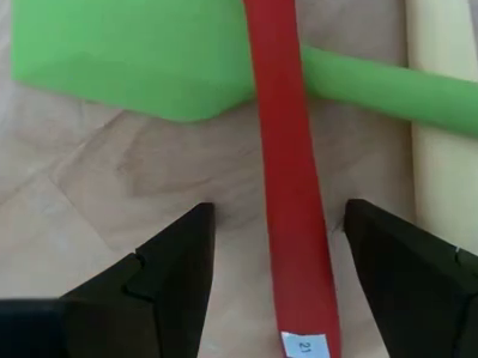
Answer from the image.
> what side of the pale handle located at (x=458, y=188) is the gripper on, horizontally speaking, in this image?
left
> Is the claw hovering to the right of the green spatula located at (x=133, y=35)? Yes or no?
yes
> in this photo, which way does the red utensil handle located at (x=285, y=155) have to slide to end up at the green spatula located at (x=133, y=35): right or left?
left
> The green spatula located at (x=133, y=35) won't move. To reach it, does the pale handle located at (x=458, y=188) go up or down in the image?
up
> The direction from the red utensil handle located at (x=285, y=155) to the green spatula located at (x=133, y=35) in the image: down or up?
up
